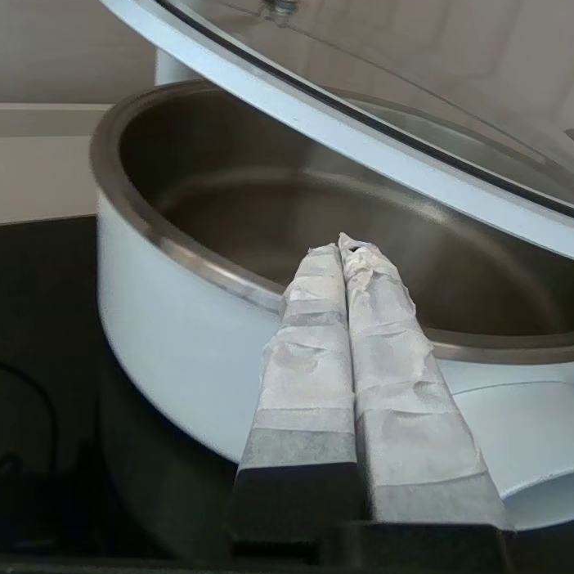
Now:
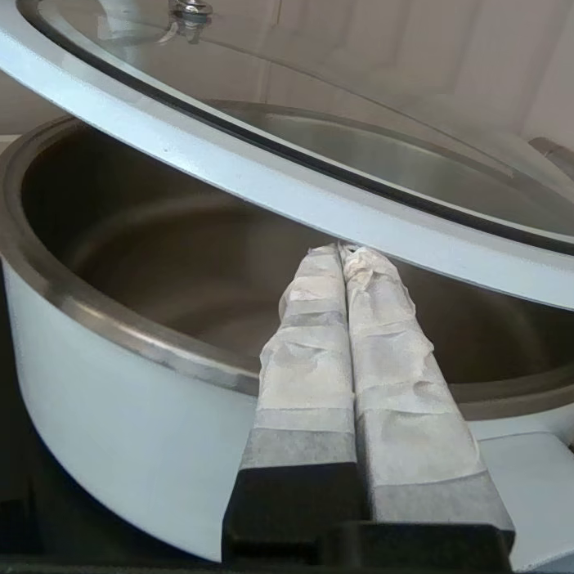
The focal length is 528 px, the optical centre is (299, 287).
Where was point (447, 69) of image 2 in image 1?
[486, 61]
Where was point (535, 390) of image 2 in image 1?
[554, 345]
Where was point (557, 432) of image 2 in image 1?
out of view
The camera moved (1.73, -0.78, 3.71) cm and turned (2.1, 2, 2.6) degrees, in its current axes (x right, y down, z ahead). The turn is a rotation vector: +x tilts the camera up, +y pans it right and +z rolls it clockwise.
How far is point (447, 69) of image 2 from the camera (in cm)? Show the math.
In image 1: (486, 61)
Lens distortion: small
With the camera's turn undone = (486, 61) rotated by (-2.1, -2, -2.6) degrees = (453, 78)
Disparity in y = 78 - 69 = 9 px, too small to triangulate
Depth ~ 46.9 cm
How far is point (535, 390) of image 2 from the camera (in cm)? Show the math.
In image 1: (554, 345)
Lens distortion: small
With the camera's turn undone = (554, 345) rotated by (-2.1, -2, -2.6) degrees = (535, 352)
Disparity in y = 352 - 390 = -38 px
Pixels from centre = 352 - 287 = 65 px
Depth = (focal length * move down - pixels from centre * move ahead) / disparity = (528 * (-0.78) - 65 * 3.71) / (-38) = (-411.84 - 241.15) / (-38) = -652.99 / (-38) = 17.2 cm
